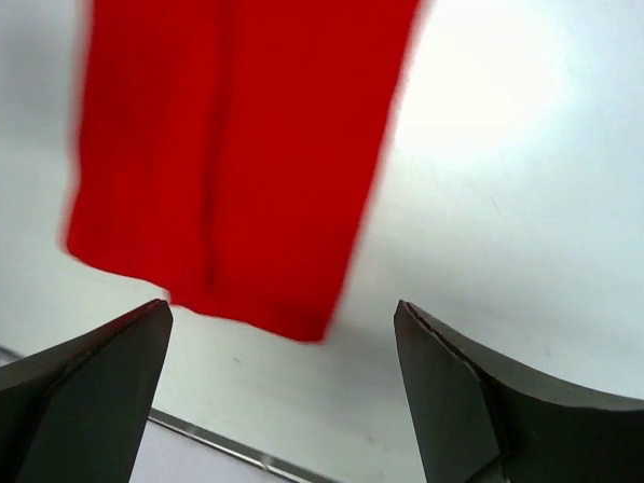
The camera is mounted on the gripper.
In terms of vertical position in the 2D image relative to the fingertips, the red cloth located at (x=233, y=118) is further up.
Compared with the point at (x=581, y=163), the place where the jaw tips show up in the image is lower.
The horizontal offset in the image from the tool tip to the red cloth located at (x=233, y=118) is 37 mm to the left.
